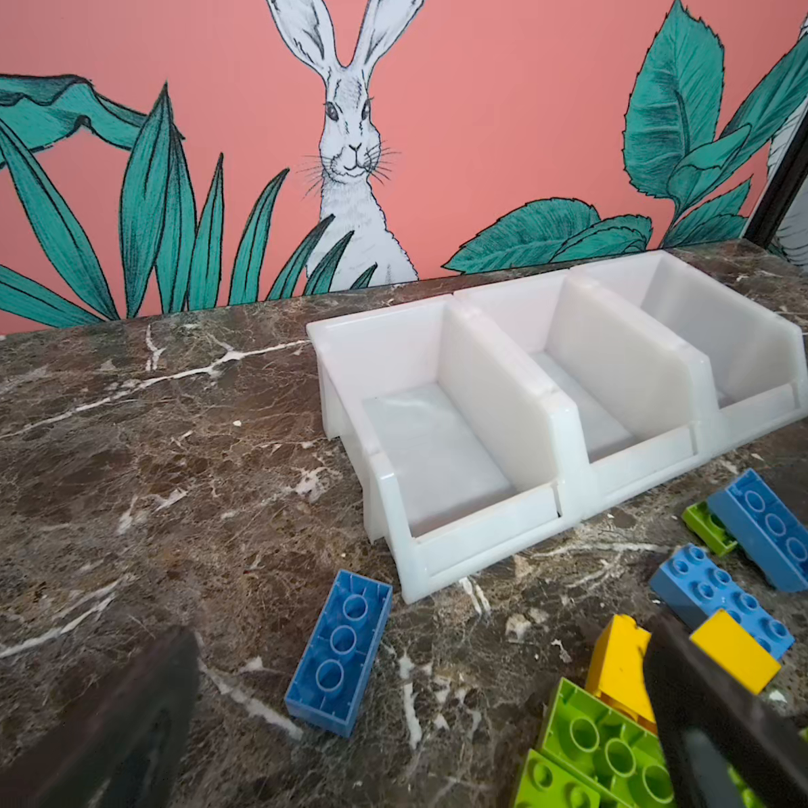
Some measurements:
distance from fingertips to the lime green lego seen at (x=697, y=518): 29 cm
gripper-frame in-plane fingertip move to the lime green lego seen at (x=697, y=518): right: 19 cm and down: 12 cm
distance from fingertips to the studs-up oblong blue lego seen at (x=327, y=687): 15 cm
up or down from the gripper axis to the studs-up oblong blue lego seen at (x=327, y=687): down
